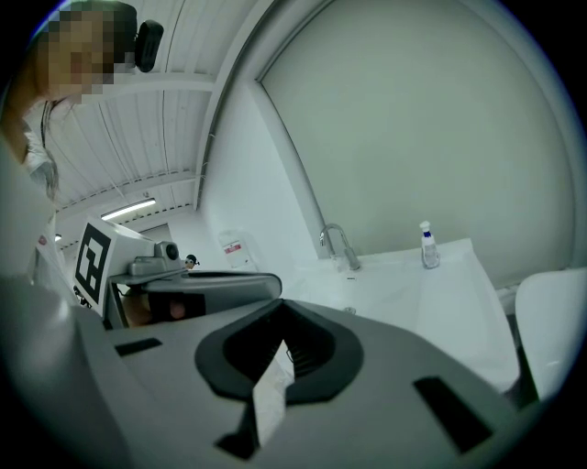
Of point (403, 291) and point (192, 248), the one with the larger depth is point (192, 248).
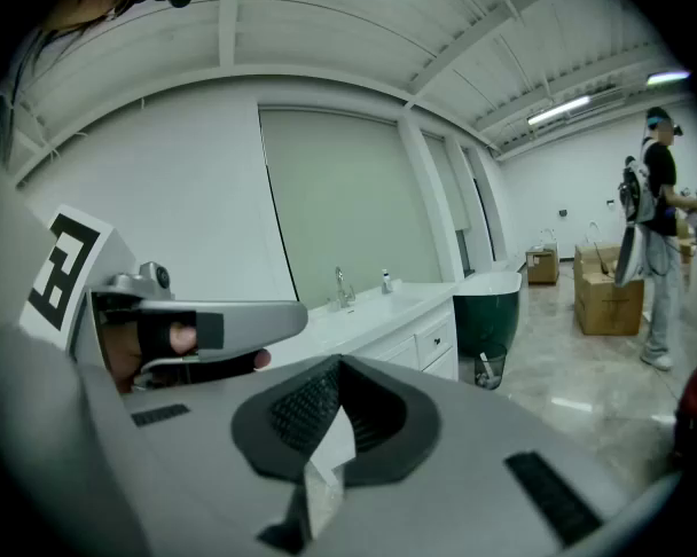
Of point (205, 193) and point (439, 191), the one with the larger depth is point (439, 191).
